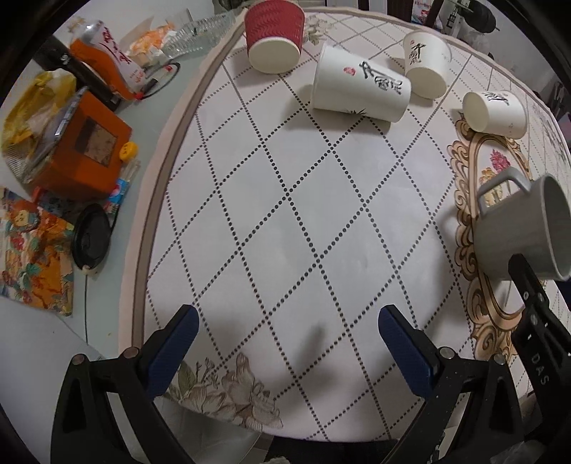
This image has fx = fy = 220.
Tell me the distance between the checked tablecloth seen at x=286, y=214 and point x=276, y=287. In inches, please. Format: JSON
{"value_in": 2.4}

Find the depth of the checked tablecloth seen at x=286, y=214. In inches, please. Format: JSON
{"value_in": 7.3}

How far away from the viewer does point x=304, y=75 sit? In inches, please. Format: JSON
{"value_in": 8.3}

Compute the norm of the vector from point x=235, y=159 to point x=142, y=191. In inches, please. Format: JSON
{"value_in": 4.7}

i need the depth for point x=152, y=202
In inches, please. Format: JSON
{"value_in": 8.1}

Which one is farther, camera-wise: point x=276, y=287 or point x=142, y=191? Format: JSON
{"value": "point x=142, y=191"}

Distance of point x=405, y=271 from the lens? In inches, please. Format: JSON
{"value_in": 6.5}

